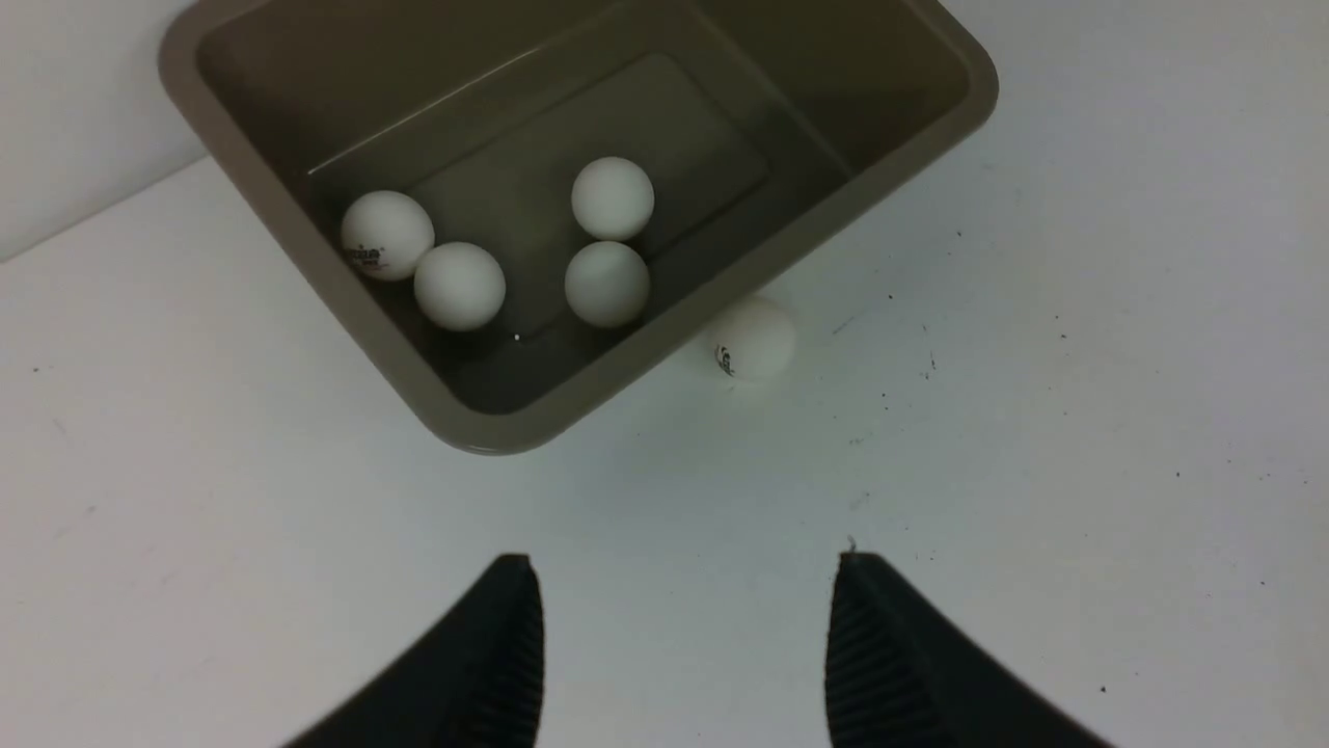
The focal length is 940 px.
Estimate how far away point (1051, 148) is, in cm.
55.2
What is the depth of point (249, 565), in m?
0.38
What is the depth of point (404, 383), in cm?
30.8
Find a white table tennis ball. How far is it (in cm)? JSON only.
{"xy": [385, 221], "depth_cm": 40.8}
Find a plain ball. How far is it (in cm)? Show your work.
Position in the image: (459, 273)
Opposite edges: (414, 287), (505, 287)
Span in the image = 505 - 414 = 91 px
Physical span ≈ 4.0 cm
Depth = focal length × physical span / span in the image = 940 × 4.0 / 91 = 41.3 cm
